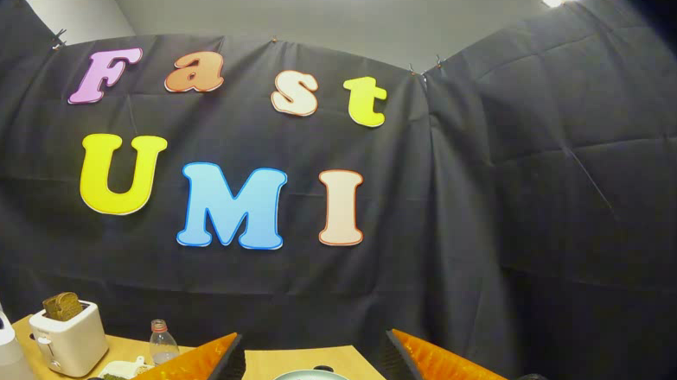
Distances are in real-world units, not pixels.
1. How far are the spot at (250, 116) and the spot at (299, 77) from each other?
30.4 centimeters
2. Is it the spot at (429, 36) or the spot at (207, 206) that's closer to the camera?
The spot at (207, 206)
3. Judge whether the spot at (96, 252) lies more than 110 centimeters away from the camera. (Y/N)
N
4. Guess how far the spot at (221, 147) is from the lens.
91.5 centimeters
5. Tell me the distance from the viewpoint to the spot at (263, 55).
103.5 centimeters
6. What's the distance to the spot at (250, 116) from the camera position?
97.6 centimeters
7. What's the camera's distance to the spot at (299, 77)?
108.7 centimeters
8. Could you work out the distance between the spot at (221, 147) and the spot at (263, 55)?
51.0 centimeters
